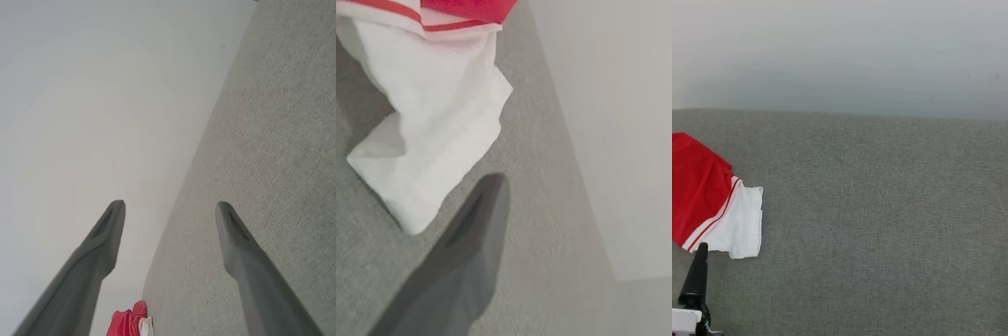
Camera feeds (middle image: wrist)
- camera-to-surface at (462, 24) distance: 24.1 centimeters
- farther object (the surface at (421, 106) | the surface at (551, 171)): The surface at (551, 171)
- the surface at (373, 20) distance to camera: 15.0 centimeters
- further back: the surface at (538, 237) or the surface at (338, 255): The surface at (538, 237)
